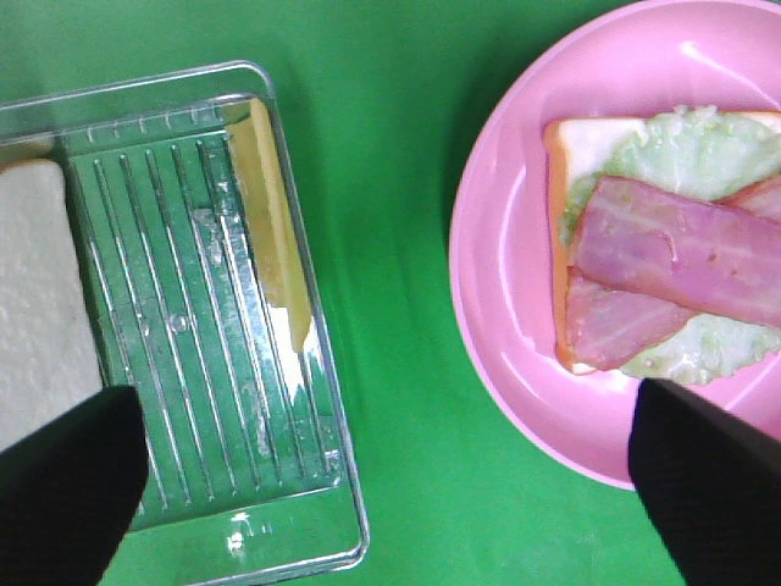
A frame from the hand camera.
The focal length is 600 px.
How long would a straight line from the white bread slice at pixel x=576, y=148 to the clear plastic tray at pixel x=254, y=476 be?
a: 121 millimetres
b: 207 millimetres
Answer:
b
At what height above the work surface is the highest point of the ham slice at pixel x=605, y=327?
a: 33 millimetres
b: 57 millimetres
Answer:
a
